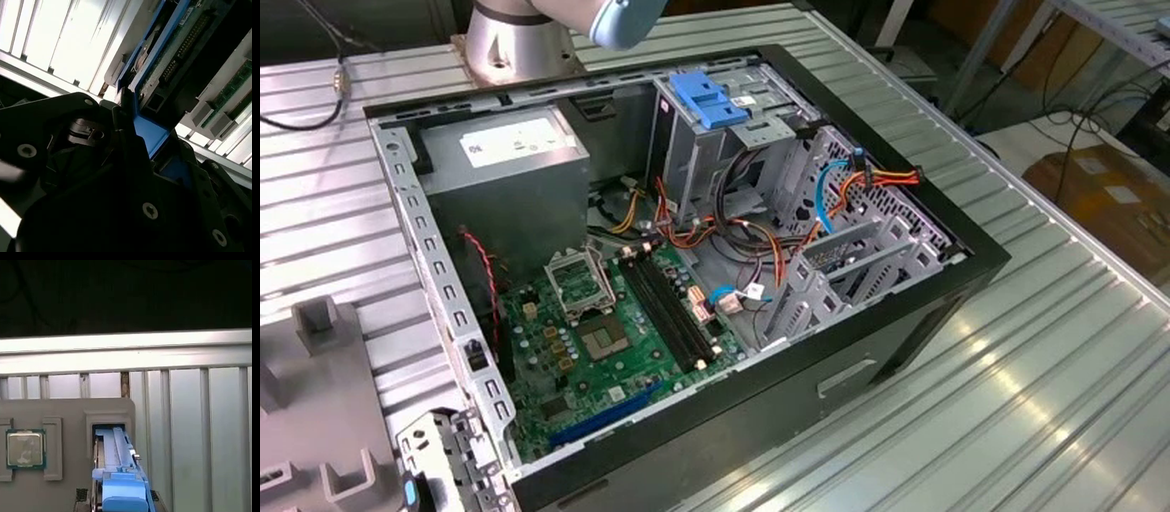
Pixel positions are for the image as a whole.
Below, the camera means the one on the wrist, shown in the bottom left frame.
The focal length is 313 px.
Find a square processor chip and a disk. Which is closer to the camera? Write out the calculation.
Square processor chip: pixel (25, 448), depth ≈ 28.7 cm
Disk: pixel (116, 458), depth ≈ 17.5 cm
Compare the depths: 17.5 < 28.7
Answer: disk
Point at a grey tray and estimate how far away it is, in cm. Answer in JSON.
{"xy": [63, 414], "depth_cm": 29.8}
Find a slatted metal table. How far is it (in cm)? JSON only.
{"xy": [243, 427], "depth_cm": 31.2}
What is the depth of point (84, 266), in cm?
110.9
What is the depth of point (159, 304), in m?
1.123
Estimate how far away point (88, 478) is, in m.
0.301
